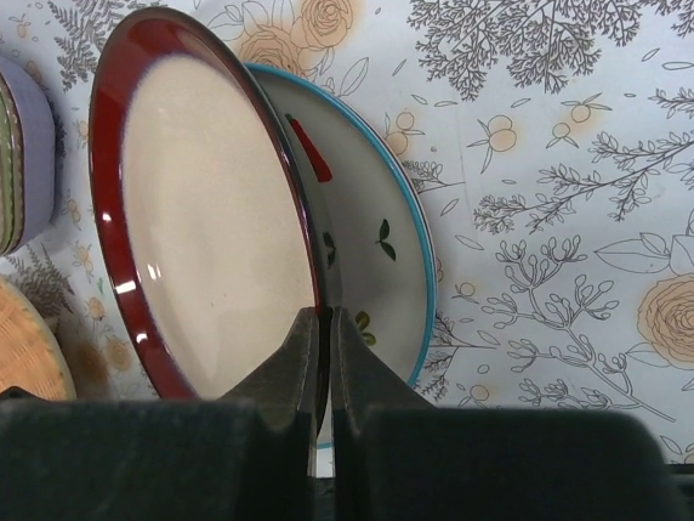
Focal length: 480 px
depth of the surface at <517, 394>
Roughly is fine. 9 inches
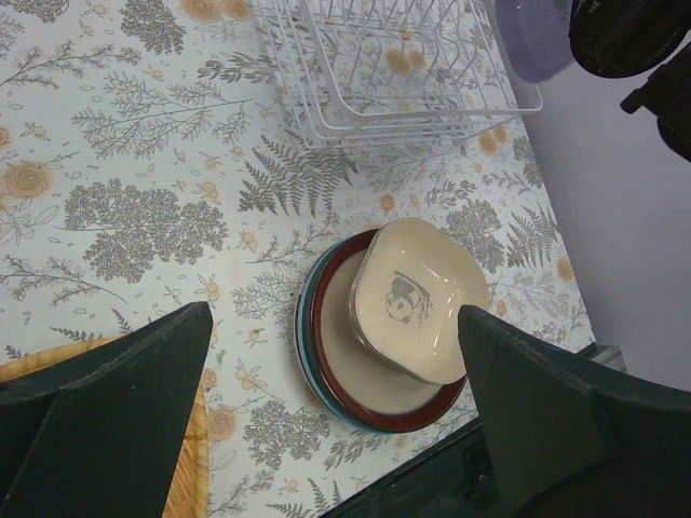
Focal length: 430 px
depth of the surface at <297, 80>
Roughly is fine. 19 inches
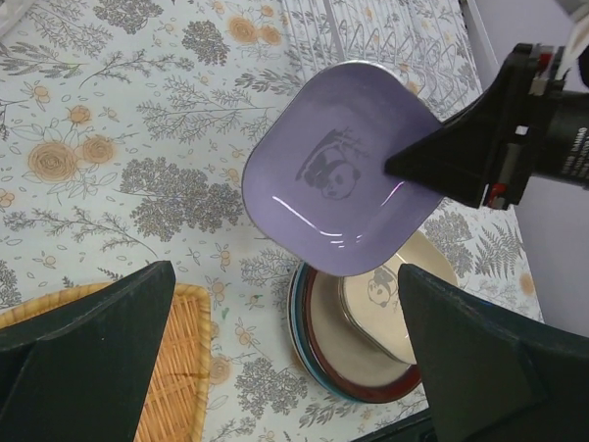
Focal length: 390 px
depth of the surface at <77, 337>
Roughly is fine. 3 inches
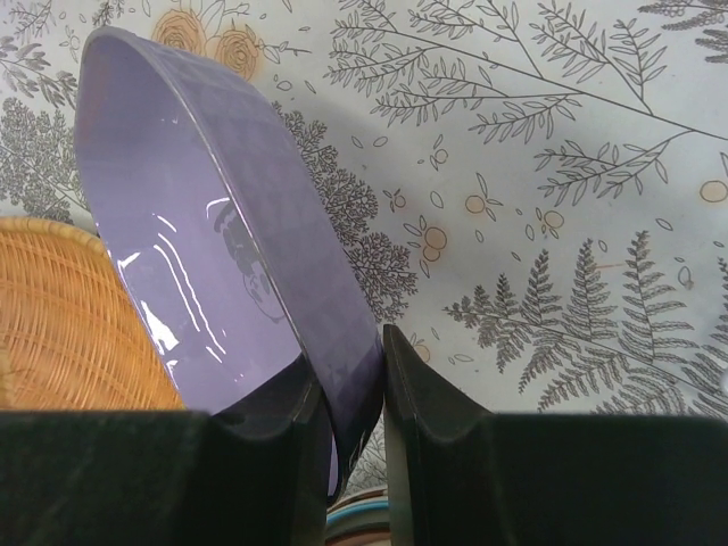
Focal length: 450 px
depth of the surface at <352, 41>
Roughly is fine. 8 inches
